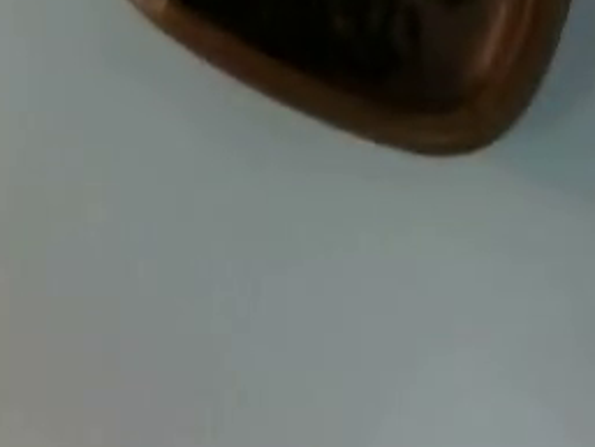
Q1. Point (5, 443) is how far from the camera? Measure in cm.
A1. Looks like 32.1 cm.

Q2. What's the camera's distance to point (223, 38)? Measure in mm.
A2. Its depth is about 287 mm.

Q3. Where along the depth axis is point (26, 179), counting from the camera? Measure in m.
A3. Somewhere near 0.317 m.

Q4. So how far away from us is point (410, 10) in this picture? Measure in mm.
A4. It's 290 mm away.

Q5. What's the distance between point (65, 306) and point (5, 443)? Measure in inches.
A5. I get 1.3 in.

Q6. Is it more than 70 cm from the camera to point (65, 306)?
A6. No

